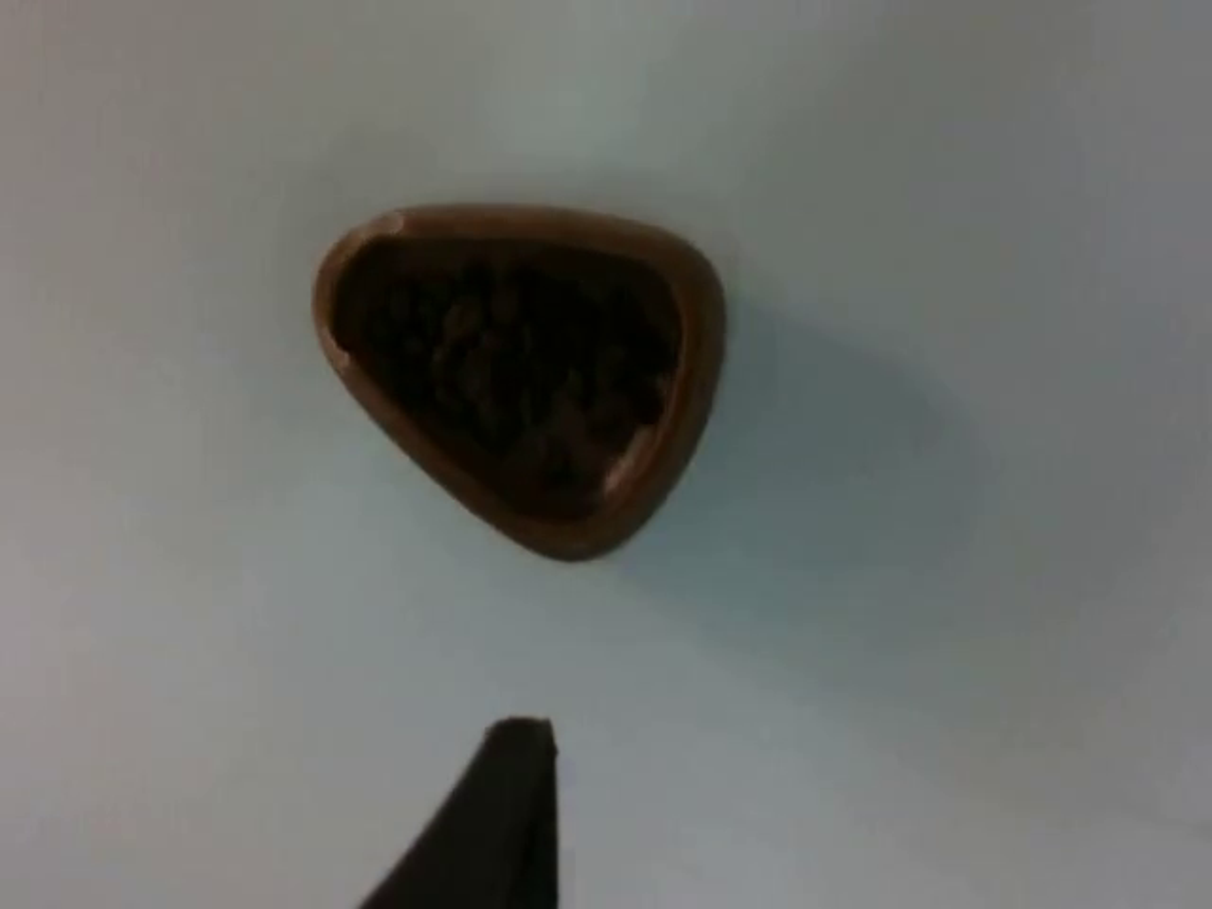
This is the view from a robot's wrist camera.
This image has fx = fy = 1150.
> How much distance separates the camera from the bowl?
a. 21.9 inches
b. 2.1 inches
c. 10.1 inches
d. 4.7 inches
c
> Determine the physical width of the bowl.
a. 3.5 inches
b. 1.9 inches
a
